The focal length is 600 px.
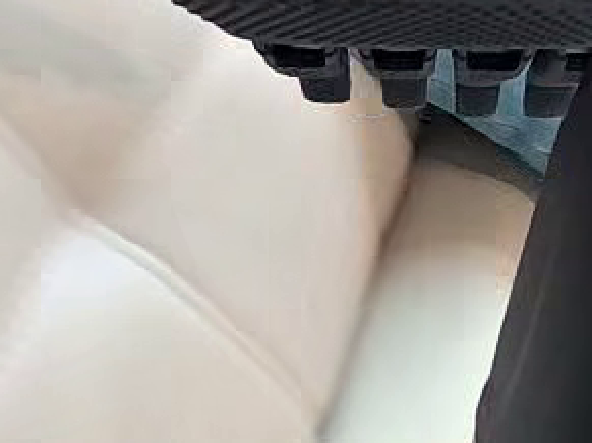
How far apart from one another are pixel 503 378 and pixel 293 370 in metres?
0.432

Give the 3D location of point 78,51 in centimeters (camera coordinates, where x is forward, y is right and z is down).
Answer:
(34.5, -10.7, -8.8)

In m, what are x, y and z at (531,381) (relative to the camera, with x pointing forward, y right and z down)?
(0.066, 0.026, 0.018)

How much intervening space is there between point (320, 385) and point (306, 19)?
1.550ft

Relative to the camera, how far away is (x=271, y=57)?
0.384 ft

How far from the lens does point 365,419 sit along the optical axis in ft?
1.704

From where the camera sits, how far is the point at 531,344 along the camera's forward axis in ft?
0.215

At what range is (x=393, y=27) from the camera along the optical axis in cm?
7.7

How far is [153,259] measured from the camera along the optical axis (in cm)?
39.2

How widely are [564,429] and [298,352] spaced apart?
44.8cm

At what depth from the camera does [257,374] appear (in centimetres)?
46.8

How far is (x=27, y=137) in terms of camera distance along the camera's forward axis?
0.336 metres

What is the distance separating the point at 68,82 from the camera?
344mm

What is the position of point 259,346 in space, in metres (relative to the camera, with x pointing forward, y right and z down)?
(0.464, -0.023, 0.089)

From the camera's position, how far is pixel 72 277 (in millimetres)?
362
